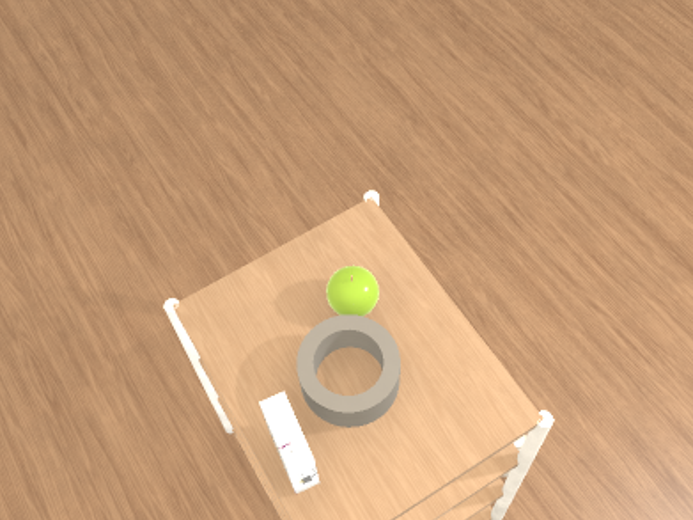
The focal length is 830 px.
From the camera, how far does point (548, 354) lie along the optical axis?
1445 millimetres

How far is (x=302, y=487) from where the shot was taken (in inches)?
34.40

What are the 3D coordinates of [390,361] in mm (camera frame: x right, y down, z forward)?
(47, 109, 903)

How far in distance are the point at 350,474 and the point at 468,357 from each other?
188 millimetres

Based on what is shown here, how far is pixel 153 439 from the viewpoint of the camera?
139.5cm

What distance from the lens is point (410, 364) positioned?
952 mm

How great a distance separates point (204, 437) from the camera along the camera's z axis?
139.4cm

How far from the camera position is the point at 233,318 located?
3.242 ft

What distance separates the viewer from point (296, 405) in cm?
93.3

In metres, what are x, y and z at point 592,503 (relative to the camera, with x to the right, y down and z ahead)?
(0.381, 0.375, 1.323)

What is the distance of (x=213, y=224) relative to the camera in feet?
5.24

